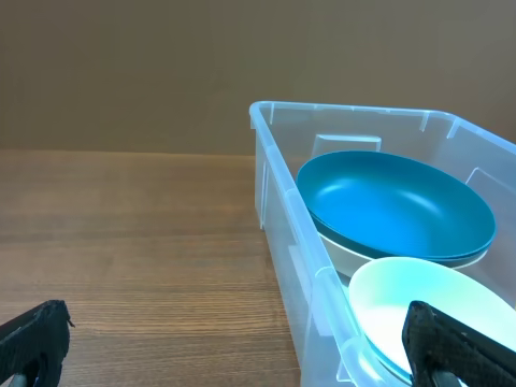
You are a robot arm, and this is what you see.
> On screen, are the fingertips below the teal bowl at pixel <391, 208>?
Yes.
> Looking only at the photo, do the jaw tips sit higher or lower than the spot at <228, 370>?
In the photo, the jaw tips appear higher than the spot at <228, 370>.
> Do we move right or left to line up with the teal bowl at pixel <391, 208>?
I'd say right.
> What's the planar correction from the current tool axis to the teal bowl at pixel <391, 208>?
Move 19 cm right and 13 cm down.
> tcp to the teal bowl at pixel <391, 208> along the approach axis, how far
About 31 cm, forward only.
